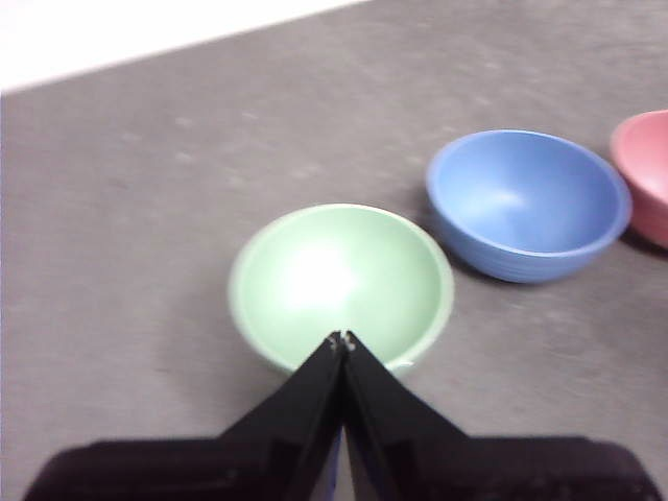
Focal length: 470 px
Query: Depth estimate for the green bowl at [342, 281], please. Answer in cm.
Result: approximately 39.6 cm
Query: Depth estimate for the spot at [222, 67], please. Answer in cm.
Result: approximately 68.1 cm
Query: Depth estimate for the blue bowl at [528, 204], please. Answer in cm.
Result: approximately 44.1 cm
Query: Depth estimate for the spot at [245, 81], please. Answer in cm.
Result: approximately 65.4 cm
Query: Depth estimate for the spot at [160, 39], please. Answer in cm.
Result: approximately 71.5 cm
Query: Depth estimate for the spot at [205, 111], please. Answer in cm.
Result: approximately 61.1 cm
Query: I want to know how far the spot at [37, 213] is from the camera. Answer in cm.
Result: approximately 49.6 cm
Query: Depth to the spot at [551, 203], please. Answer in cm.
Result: approximately 42.9 cm
